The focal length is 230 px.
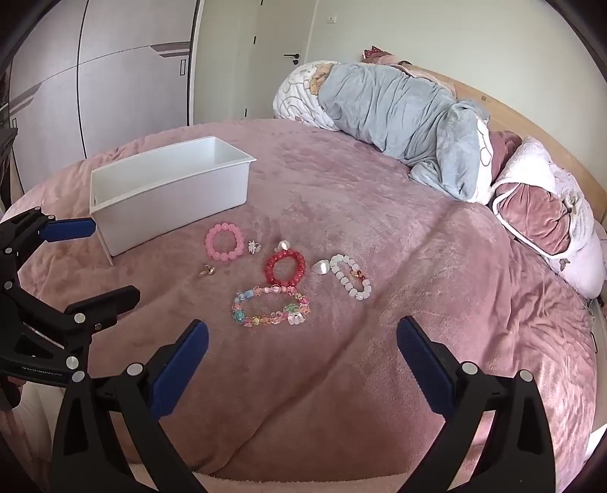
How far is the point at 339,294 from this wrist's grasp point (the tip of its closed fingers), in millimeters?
176

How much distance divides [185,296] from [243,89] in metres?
2.809

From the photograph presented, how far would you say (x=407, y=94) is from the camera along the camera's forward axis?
740 millimetres

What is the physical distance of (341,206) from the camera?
1.572ft

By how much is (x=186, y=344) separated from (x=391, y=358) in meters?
0.216

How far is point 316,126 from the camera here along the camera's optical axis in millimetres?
1008

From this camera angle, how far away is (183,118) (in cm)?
150.8

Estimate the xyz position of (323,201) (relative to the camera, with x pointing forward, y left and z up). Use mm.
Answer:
(484, -43, 106)

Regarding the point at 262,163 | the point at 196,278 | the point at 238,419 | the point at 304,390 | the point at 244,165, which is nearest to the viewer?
the point at 238,419

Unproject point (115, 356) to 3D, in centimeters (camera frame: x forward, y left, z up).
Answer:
(17.5, 20.9, -11.6)

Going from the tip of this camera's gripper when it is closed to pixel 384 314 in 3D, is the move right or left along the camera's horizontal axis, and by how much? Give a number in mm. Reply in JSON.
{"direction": "right", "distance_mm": 102}

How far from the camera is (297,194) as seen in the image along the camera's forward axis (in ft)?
1.640

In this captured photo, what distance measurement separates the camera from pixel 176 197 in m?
0.320

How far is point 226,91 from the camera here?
2076 mm

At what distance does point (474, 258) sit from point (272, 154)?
2.003 feet

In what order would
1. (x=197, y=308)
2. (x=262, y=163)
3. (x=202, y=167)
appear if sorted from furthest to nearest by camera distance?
1. (x=262, y=163)
2. (x=202, y=167)
3. (x=197, y=308)

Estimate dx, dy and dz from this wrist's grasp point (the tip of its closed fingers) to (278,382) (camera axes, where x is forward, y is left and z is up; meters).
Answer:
(0.077, 0.026, -0.095)

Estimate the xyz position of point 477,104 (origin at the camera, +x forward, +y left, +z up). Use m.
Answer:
(0.723, -0.852, 0.723)

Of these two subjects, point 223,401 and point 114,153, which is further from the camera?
point 114,153

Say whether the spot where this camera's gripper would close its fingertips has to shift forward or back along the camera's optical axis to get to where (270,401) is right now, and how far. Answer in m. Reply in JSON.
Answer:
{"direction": "forward", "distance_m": 0.063}

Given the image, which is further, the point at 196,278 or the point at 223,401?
the point at 196,278

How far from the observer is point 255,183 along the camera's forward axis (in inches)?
20.21

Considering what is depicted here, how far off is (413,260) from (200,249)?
35.0cm

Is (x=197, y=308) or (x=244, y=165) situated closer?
(x=197, y=308)

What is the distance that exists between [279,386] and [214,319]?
0.100m

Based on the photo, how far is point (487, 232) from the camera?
0.486 metres

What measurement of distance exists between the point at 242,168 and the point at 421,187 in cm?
57.0
